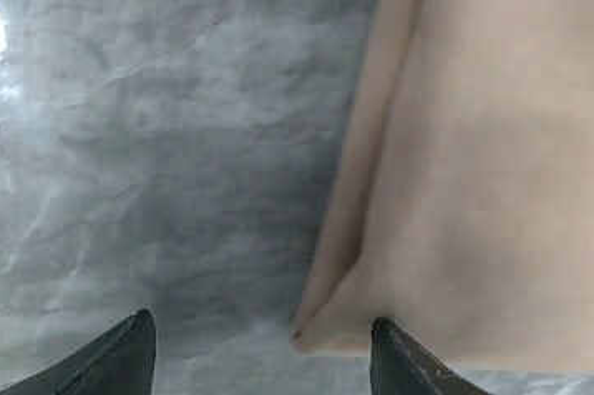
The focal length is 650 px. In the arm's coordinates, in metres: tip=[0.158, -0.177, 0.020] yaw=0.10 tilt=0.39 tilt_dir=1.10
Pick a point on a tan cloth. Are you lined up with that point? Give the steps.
Tan cloth: at (578, 185)
Going straight down, the gripper lands at: (249, 294)
Gap right in the picture ≈ 0.079 m
Gap up in the picture ≈ 0.026 m
Picture right, in the arm's axes = (cos(yaw), sin(yaw)) = (cos(0.10), sin(0.10)) = (0.995, 0.100)
Picture up, in the arm's axes = (-sin(yaw), cos(yaw)) = (-0.100, 0.995)
Move = gap right × picture right + gap up × picture up = 0.079 × (0.995, 0.100) + 0.026 × (-0.100, 0.995) = (0.076, 0.034) m
Goal = tip + move = (0.158, -0.177) + (0.076, 0.034) = (0.234, -0.143) m
Distance to move = √(0.076² + 0.034²) = 0.083 m
Lined up (within 0.02 m)? 0.083 ≥ 0.02, so no
